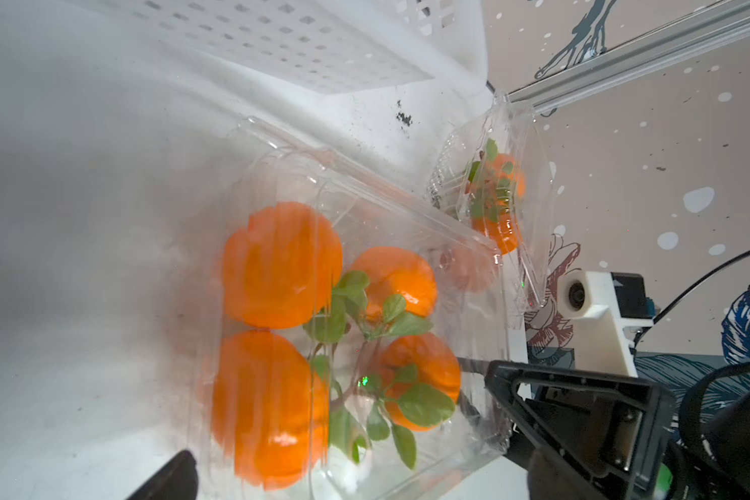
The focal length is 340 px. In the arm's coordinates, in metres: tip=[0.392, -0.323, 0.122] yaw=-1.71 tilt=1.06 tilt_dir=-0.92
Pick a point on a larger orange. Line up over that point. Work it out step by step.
Larger orange: pixel (270, 398)
Where the gripper would land: (252, 433)
Error right in the picture: about 0.005 m
Error up in the picture: about 0.012 m
Picture right, in the arm's axes = (cos(yaw), sin(yaw)) = (cos(-1.71), sin(-1.71)) = (-0.139, -0.990)
Picture up, in the arm's axes = (-sin(yaw), cos(yaw)) = (0.990, -0.139)
Move = error right * picture right + error up * picture up = 0.005 * (-0.139, -0.990) + 0.012 * (0.990, -0.139) = (0.011, -0.007) m
New position = tip + move = (0.392, -0.323) + (0.011, -0.007) = (0.403, -0.330) m
Length of the move = sqrt(0.011^2 + (-0.007)^2) = 0.013 m
Already lined up (within 0.02 m)? 0.013 < 0.02, so yes
